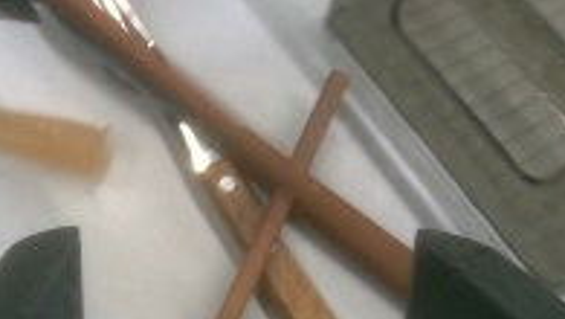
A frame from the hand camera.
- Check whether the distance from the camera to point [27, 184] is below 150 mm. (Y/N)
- N
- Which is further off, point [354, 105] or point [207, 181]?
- point [354, 105]
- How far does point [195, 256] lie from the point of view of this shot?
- 223 mm
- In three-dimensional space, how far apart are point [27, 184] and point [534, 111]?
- 174 mm
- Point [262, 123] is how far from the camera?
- 257 mm
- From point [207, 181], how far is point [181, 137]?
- 25 mm
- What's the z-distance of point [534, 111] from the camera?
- 214 mm
